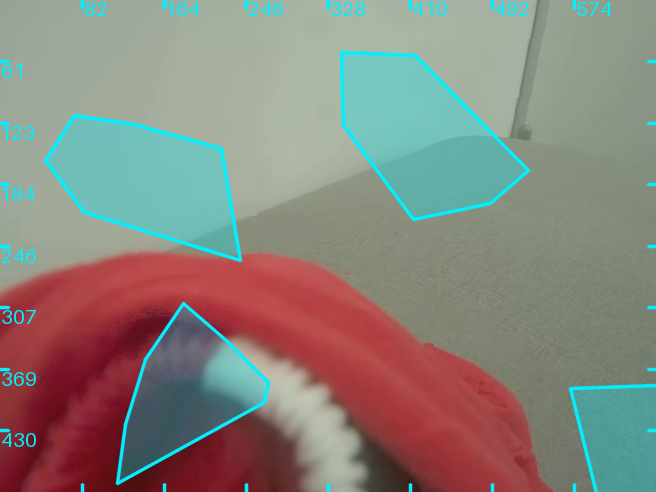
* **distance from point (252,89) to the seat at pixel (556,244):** 375 mm.
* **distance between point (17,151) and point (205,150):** 187 mm.
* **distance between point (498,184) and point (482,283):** 276 mm.
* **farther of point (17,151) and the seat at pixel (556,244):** The seat at pixel (556,244).
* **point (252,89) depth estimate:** 532 mm.
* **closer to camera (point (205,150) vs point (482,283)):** Point (482,283).
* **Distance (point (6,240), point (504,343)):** 441 mm.
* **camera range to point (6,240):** 404 mm.
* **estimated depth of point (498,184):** 622 mm.
